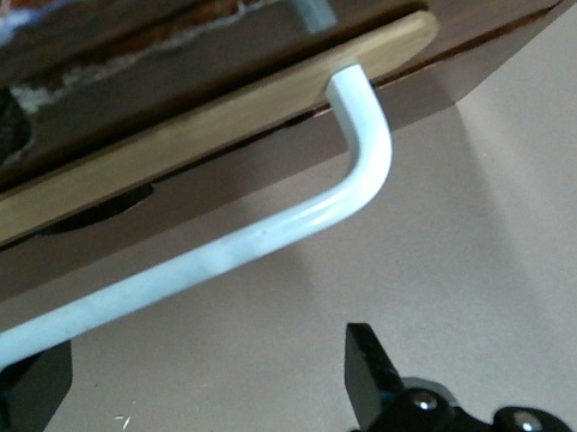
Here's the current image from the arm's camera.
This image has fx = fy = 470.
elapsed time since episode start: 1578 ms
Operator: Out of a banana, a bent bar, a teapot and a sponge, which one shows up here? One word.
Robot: Bar
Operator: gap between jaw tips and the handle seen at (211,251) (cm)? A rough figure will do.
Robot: About 8 cm.
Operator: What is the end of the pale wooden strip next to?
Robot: It's next to the bent end of the white bar, which meets the strip there.
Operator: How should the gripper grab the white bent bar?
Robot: Close the jaws around the straight section, away from the bend.
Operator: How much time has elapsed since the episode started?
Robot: 1578 ms
